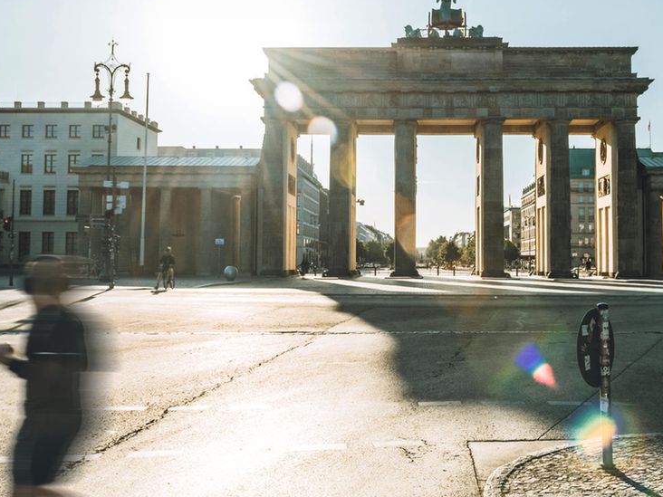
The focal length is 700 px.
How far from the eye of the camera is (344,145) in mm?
52823

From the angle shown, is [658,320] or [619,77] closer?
[658,320]

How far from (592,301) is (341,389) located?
18869 mm

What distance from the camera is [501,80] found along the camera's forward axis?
2024 inches

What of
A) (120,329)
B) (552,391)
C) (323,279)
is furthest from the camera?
(323,279)

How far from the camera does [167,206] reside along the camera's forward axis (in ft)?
192

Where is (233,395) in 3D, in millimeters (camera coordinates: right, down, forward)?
(-1281, 1938, 9369)

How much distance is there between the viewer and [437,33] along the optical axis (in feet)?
191

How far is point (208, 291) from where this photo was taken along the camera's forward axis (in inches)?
1316

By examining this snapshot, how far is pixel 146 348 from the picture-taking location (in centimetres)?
1417

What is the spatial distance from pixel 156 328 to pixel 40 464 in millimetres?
13813

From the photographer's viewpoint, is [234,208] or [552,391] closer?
[552,391]

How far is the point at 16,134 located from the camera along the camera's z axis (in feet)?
243

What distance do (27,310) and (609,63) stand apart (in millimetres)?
44542

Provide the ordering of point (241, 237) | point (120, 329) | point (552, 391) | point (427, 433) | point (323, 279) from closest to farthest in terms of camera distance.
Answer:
1. point (427, 433)
2. point (552, 391)
3. point (120, 329)
4. point (323, 279)
5. point (241, 237)

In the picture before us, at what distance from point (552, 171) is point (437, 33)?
51.7 feet

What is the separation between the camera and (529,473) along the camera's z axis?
5.45 metres

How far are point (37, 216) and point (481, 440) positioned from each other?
2898 inches

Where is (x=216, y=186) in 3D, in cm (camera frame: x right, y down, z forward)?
(-935, -507, 5889)

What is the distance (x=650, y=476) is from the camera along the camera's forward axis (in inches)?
208

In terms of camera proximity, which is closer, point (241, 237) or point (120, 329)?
point (120, 329)

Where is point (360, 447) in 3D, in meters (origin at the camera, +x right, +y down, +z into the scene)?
(0.28, 1.90, 6.69)

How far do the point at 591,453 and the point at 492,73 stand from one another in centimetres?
4918
